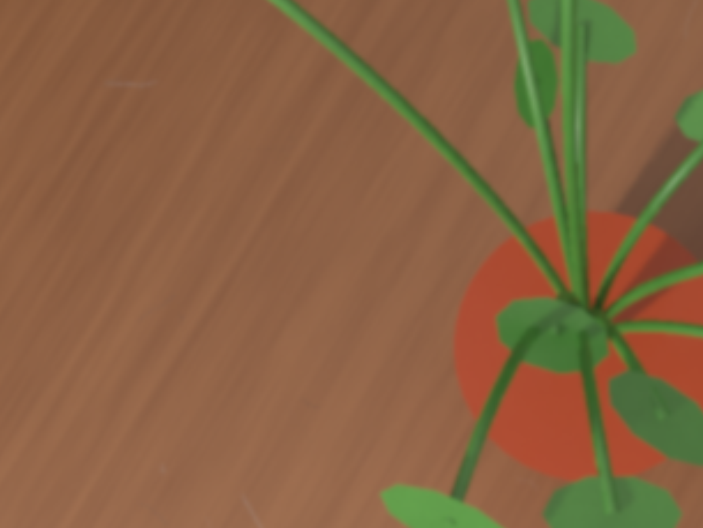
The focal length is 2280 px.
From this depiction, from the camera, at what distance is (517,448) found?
2.725 ft

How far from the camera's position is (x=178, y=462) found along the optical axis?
94.0 centimetres

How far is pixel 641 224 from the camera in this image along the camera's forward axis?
720 mm

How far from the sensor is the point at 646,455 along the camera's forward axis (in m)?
0.82

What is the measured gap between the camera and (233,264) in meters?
0.95

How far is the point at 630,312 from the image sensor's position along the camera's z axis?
0.83 meters

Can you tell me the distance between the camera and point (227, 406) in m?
0.94

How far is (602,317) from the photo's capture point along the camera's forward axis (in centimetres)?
67.1
